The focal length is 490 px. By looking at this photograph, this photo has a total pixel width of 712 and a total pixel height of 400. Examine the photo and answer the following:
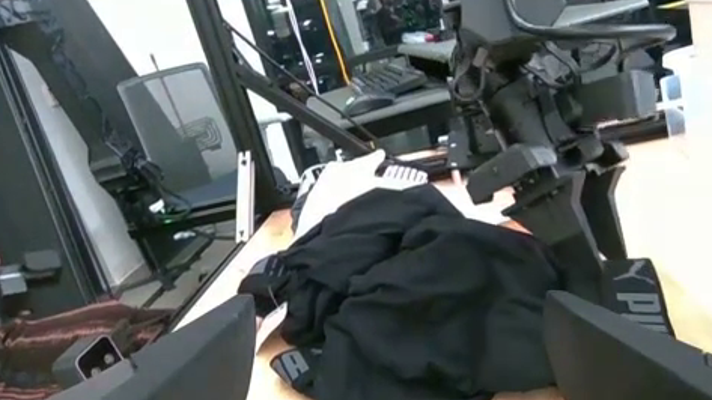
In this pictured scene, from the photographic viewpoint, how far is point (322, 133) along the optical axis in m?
0.775

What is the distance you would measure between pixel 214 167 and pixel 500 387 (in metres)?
2.729

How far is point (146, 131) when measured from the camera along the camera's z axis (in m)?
2.603

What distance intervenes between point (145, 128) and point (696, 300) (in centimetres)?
265.4

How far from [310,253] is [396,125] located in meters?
0.722

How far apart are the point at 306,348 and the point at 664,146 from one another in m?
0.547

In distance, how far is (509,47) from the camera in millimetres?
314

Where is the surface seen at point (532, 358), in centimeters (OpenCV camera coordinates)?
(11.3, 10.2, 30.7)

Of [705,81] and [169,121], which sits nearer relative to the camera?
[705,81]

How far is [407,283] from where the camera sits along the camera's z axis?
342 mm

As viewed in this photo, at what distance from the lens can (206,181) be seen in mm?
2815

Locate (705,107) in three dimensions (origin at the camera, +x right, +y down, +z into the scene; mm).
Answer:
(157, -42, 219)

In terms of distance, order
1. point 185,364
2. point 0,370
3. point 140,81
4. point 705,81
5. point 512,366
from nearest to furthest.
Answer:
1. point 185,364
2. point 705,81
3. point 512,366
4. point 0,370
5. point 140,81

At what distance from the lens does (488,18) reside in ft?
1.014

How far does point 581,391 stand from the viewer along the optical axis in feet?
0.293

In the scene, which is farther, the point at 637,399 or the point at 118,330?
the point at 118,330

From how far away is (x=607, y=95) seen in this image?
33.1 centimetres

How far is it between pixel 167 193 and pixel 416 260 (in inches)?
27.23

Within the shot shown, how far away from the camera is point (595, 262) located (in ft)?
1.092

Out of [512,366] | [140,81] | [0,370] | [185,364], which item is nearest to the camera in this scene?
[185,364]

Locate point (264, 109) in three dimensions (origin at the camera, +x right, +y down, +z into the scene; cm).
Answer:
(-14.9, -14.7, 81.6)

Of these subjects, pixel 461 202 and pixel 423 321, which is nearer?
pixel 423 321

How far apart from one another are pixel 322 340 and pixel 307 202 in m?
0.267
